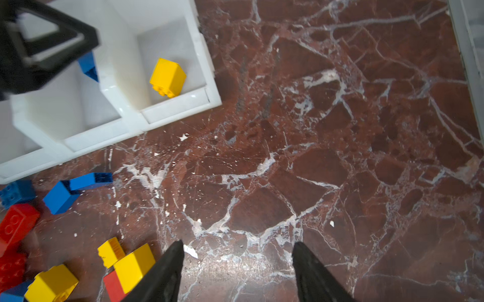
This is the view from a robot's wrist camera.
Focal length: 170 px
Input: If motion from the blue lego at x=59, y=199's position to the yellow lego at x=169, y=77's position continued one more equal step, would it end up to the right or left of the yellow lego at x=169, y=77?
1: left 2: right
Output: 2
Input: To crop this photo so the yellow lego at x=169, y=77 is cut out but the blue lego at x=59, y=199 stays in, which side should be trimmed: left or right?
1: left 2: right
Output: 2
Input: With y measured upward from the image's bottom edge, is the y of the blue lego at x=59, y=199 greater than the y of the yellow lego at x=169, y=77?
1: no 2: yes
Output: 1
